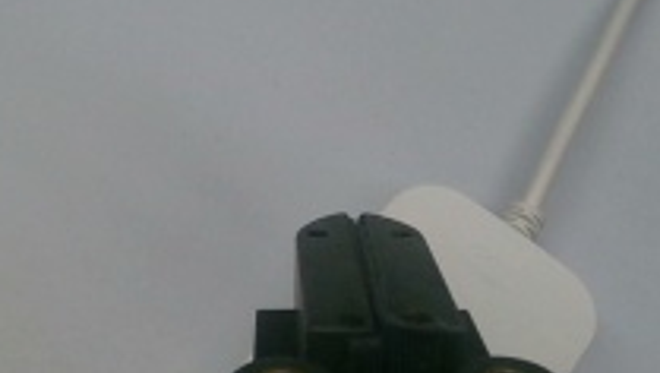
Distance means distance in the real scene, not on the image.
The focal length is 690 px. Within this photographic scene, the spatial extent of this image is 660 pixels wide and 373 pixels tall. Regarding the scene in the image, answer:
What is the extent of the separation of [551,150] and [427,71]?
57mm

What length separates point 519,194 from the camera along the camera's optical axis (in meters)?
0.245

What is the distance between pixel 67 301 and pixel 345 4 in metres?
0.157

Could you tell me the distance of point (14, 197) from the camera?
216mm

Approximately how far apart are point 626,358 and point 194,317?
13.7 centimetres

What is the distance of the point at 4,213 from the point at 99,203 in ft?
0.098

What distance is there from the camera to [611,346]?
22.2cm

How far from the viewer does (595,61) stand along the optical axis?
260 millimetres

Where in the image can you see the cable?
[607,52]

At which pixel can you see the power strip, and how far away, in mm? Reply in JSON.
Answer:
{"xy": [513, 282], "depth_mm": 193}

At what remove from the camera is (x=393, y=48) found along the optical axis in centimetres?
27.0

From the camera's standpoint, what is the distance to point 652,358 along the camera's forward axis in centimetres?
22.2

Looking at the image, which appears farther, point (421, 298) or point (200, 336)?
point (200, 336)

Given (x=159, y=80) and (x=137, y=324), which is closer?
(x=137, y=324)

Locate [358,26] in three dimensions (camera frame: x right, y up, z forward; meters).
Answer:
(0.011, 0.062, 0.274)

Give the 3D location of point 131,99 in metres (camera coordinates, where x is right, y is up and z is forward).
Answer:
(-0.071, 0.031, 0.242)

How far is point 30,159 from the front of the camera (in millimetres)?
224

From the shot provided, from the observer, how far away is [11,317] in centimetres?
19.7

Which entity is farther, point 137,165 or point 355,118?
point 355,118
